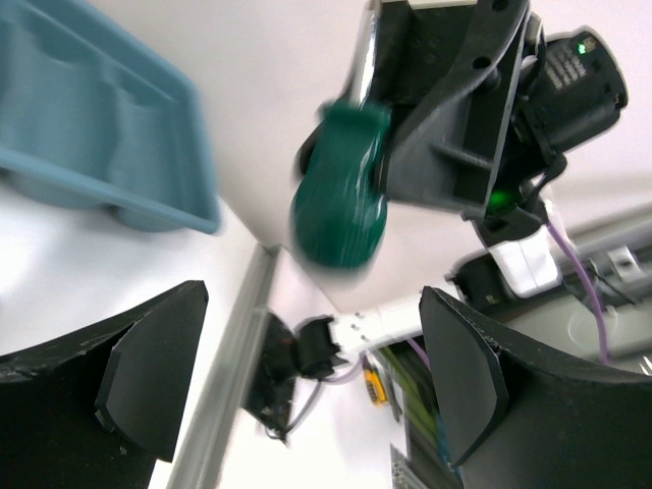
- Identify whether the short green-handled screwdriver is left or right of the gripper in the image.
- right
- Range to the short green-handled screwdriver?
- approximately 14.6 centimeters
